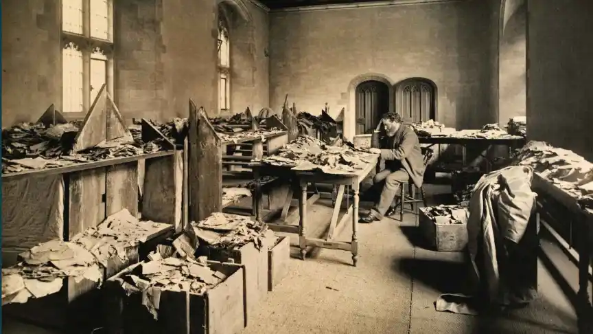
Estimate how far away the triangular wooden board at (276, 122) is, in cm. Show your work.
Opposite edges: (266, 126), (287, 128)
Real size ≈ 34.4 cm
Apparent size = sqrt((287 - 266)^2 + (128 - 126)^2) = 21 px
Focal length ≈ 430 px
Distance from the camera = focal length * real size / apparent size = 430 * 34.4 / 21 = 704.4 cm
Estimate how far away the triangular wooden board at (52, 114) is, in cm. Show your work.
Opposite edges: (37, 121), (55, 106)
Real size ≈ 26.1 cm
Apparent size = sqrt((55 - 37)^2 + (121 - 106)^2) = 23 px
Distance from the camera = focal length * real size / apparent size = 430 * 26.1 / 23 = 488.0 cm
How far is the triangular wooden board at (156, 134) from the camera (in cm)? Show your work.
Opposite edges: (141, 119), (175, 149)
Real size ≈ 42.6 cm
Apparent size = sqrt((175 - 141)^2 + (149 - 119)^2) = 45 px
Distance from the camera = focal length * real size / apparent size = 430 * 42.6 / 45 = 407.1 cm
